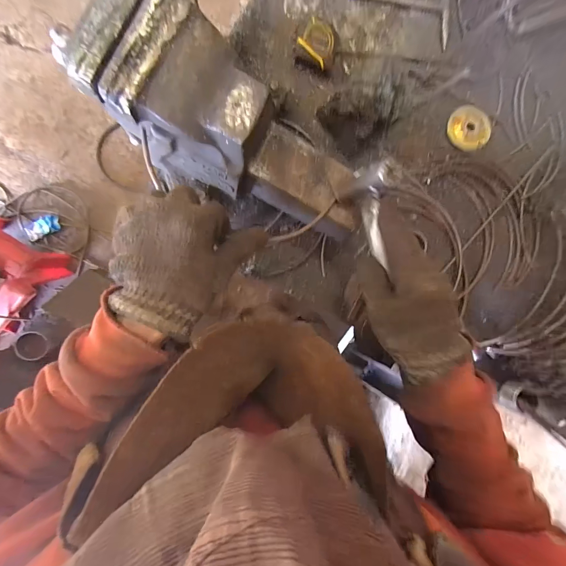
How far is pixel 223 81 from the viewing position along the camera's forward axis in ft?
0.91

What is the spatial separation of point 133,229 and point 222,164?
0.376 feet

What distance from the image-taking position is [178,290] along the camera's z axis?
0.25m

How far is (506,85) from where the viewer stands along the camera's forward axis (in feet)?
1.67

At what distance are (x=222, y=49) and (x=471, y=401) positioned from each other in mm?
401

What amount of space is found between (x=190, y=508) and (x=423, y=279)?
0.24 metres

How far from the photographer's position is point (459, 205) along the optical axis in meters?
0.52

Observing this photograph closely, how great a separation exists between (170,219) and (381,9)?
0.52 metres

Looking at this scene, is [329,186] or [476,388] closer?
[476,388]

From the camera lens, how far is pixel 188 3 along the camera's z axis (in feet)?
0.83

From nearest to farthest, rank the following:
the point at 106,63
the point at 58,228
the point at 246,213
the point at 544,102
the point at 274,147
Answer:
the point at 106,63 < the point at 274,147 < the point at 246,213 < the point at 544,102 < the point at 58,228

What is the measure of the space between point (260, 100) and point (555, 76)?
55.4cm

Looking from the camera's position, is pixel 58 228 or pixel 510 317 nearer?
pixel 510 317

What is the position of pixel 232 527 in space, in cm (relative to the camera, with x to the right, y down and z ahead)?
(-1.9, 9.2, 11.5)

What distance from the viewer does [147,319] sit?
0.25 m

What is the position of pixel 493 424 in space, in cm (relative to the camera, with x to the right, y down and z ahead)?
(19.9, 13.4, 28.7)

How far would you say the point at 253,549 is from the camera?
10.8 centimetres

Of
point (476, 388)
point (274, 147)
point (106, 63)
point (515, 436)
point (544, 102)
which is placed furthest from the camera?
point (515, 436)

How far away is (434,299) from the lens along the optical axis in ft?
0.90

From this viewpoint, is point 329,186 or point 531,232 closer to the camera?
point 329,186

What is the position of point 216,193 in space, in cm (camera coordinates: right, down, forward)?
(-8.8, -12.0, 40.5)

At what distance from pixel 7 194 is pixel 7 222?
11.7 cm

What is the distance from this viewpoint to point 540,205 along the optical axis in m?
0.51
